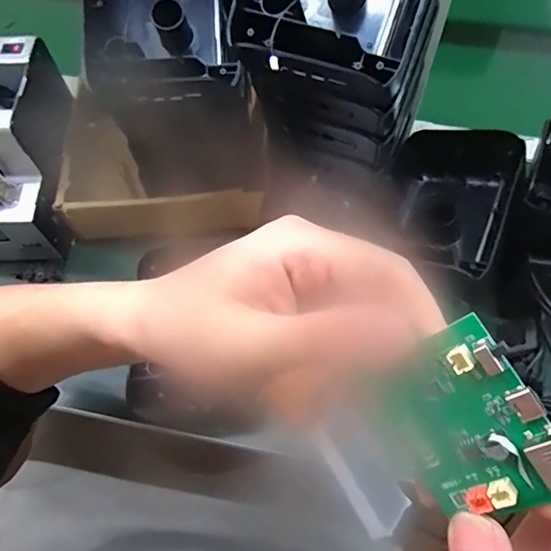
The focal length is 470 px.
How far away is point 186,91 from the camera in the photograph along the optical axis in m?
0.37

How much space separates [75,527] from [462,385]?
1.859ft

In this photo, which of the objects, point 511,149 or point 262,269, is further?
point 511,149

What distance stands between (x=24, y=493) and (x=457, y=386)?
0.62 metres

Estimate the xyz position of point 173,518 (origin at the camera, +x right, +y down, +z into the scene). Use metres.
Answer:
(-0.123, 0.294, 0.559)

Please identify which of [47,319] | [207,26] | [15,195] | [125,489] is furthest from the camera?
[125,489]

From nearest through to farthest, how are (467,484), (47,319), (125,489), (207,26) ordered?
(467,484), (47,319), (207,26), (125,489)

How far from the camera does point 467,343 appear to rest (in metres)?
0.14

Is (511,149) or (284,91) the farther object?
(511,149)

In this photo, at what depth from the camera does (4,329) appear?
25.5cm

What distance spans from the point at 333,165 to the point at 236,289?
1.066ft

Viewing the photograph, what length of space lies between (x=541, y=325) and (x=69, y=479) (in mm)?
571

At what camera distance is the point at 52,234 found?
0.51m

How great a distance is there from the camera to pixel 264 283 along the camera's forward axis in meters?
0.16

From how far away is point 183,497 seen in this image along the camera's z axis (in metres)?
0.57

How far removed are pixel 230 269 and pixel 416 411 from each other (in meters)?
0.08

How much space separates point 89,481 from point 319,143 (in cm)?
49.6

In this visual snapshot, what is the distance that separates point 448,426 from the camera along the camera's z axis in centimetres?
14.3

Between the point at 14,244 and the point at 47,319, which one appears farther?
the point at 14,244

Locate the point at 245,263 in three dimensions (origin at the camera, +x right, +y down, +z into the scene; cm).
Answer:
(-1.0, -0.4, 16.4)

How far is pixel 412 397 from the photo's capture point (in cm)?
14.8

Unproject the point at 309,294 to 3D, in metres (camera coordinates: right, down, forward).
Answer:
(0.012, 0.007, 0.162)

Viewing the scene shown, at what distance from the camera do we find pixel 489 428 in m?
0.14
